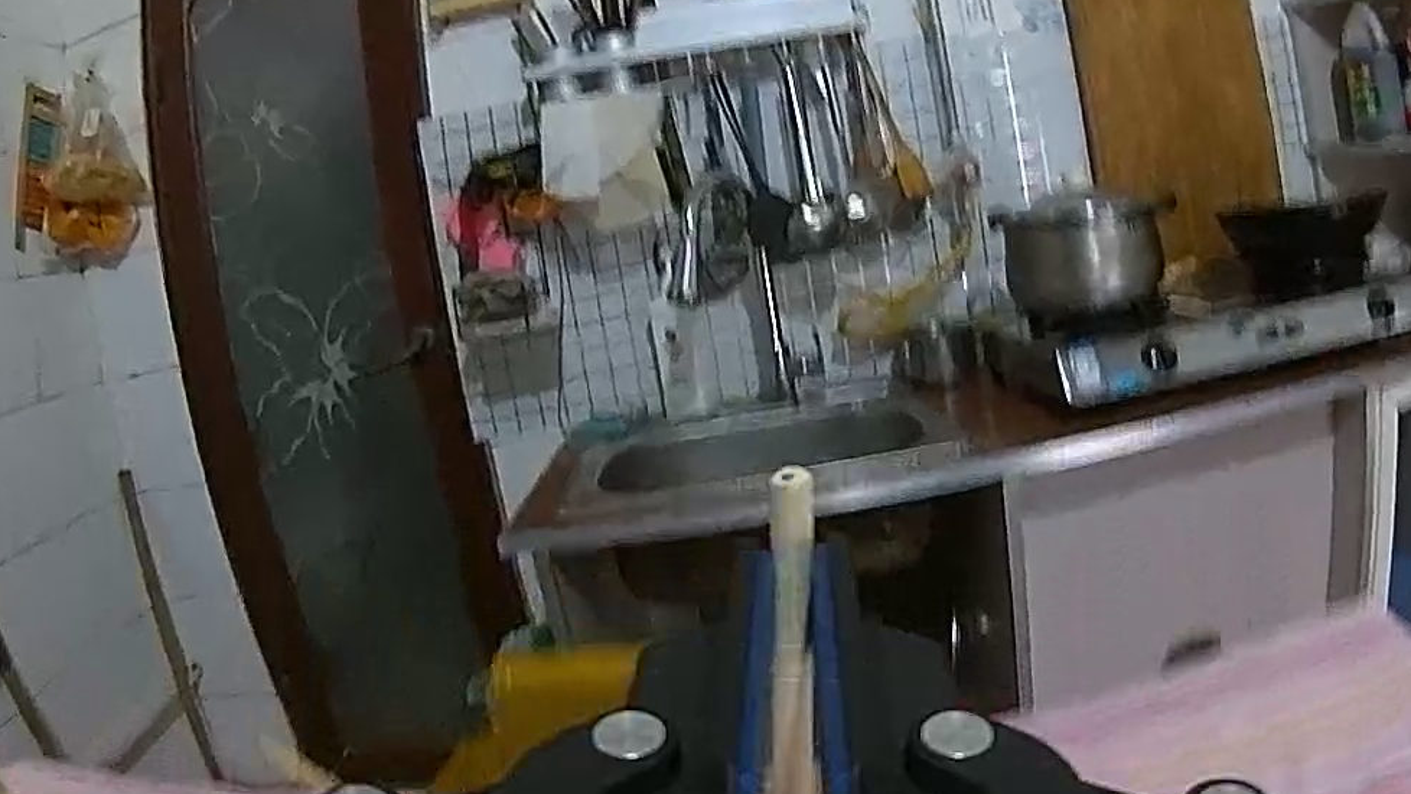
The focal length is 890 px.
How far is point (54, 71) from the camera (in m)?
1.371
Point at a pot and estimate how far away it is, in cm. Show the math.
Pixel: (1082, 251)
Edges: (1077, 191), (1095, 315)
Size in the image = √((1095 − 1077)² + (315 − 191)²) = 125 px
True size ≈ 17.8 cm
Depth = focal length × true size ÷ size in the image = 890 × 17.8 ÷ 125 = 126.7 cm
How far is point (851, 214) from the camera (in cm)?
147.2
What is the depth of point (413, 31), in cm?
148.2
